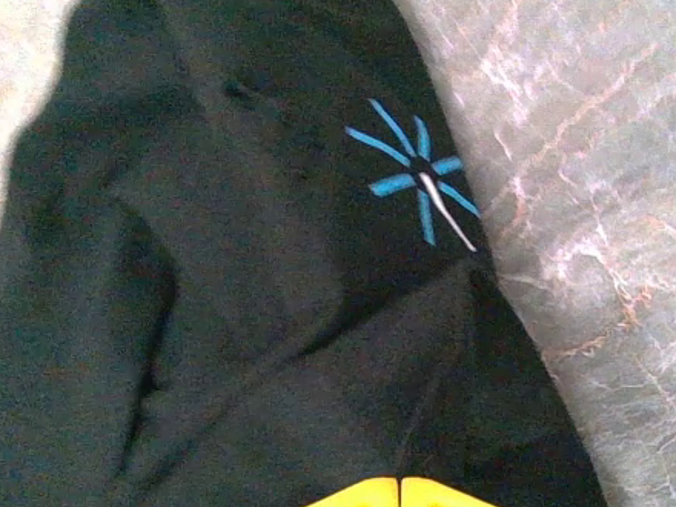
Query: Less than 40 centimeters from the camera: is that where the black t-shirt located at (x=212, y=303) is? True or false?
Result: True
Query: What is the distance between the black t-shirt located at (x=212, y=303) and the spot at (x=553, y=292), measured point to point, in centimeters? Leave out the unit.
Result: 13.5
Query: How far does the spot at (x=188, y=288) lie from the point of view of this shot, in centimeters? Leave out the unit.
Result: 26.9
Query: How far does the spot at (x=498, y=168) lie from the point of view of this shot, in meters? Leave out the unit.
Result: 0.201
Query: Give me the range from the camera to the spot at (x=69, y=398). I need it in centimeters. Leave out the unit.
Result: 29.4
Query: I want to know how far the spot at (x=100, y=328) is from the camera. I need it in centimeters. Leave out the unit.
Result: 27.9
